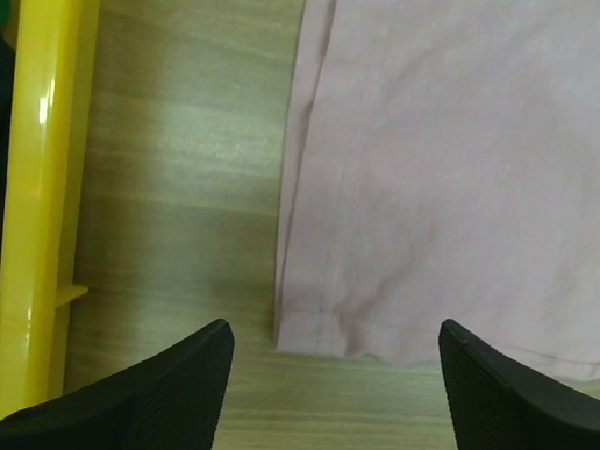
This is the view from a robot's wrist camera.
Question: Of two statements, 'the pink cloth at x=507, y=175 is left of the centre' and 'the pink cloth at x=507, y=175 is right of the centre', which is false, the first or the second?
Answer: The first

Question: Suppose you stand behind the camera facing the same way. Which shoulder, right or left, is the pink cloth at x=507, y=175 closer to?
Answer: Right

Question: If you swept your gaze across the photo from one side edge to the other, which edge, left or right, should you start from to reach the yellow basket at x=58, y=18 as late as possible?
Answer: Right

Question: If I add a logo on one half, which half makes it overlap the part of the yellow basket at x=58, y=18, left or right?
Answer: Left

